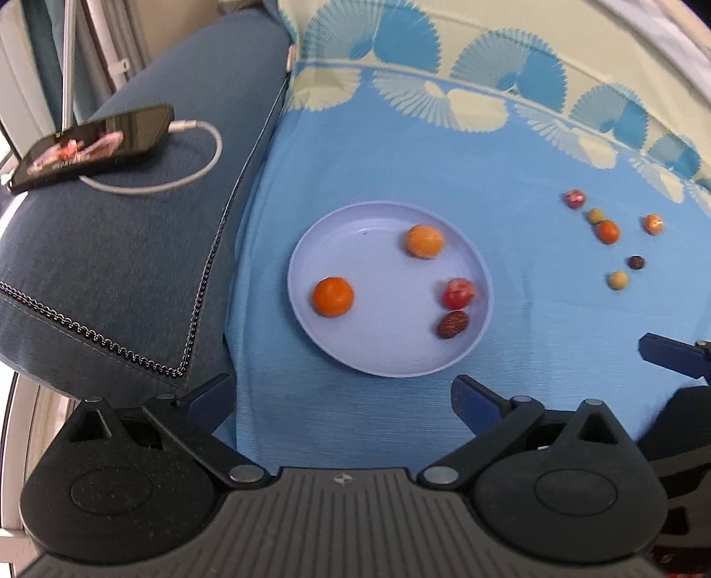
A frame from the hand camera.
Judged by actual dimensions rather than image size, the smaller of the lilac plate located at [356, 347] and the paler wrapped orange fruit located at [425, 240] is the paler wrapped orange fruit.
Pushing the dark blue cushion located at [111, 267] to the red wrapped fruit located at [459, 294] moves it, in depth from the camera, farther
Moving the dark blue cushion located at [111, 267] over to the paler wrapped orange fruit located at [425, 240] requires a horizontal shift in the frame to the right.
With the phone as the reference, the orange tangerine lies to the right in the picture.
